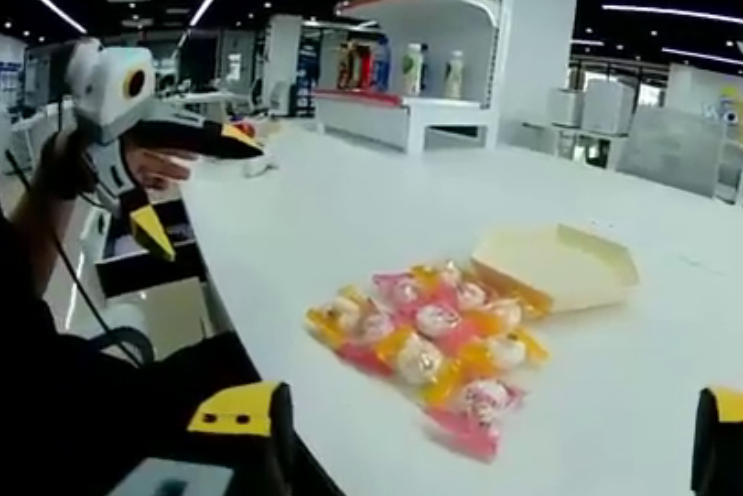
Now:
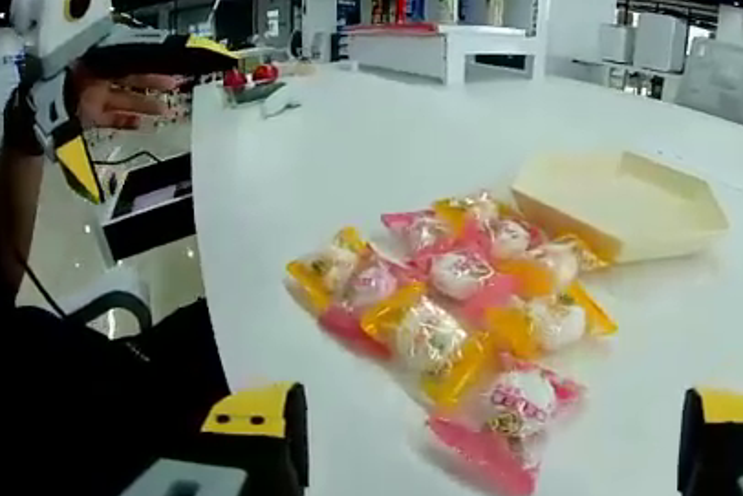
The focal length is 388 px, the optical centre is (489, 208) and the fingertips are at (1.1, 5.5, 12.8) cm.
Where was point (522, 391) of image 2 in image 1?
[485, 390]
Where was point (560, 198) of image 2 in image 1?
[508, 265]
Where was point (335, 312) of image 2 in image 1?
[349, 346]
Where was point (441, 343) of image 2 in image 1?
[429, 364]
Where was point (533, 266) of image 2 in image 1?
[488, 315]
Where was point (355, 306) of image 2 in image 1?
[364, 342]
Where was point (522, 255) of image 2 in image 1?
[480, 308]
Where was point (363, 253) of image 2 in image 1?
[365, 305]
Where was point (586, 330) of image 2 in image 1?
[526, 357]
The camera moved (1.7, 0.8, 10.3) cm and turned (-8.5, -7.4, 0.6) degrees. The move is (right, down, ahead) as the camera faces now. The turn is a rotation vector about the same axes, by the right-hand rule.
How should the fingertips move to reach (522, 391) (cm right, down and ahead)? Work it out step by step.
Match in image 1: (485, 390)
Lens distortion: too large to triangulate
Estimated depth: about 15.6 cm
Right of the camera: about 1.5 cm
Down from the camera: about 8.0 cm
Offset = (right, down, depth) - fingertips = (1.5, 8.0, 15.6) - (1.1, 5.5, 12.8) = (0.4, 2.5, 2.8) cm
Would closing now pinch that exact spot? no
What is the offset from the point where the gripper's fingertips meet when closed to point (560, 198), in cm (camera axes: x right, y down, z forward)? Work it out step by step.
Match in image 1: (508, 265)
Lens distortion: small
With the camera's turn undone = (508, 265) rotated by (8.5, 7.4, -0.6) degrees = (559, 207)
Disparity in y = 207 - 198 = 9 px, too small to triangulate
Estimated depth: about 35.9 cm
Right of the camera = (x - centre x) * depth / focal length = (560 - 489) * 35.9 / 388 = 6.6 cm
Down from the camera = (y - centre y) * depth / focal length = (198 - 208) * 35.9 / 388 = -0.9 cm
Offset = (right, down, depth) - fingertips = (6.6, -0.9, 35.9) - (1.1, 5.5, 12.8) = (5.5, -6.4, 23.1) cm
Would closing now pinch that exact spot? no
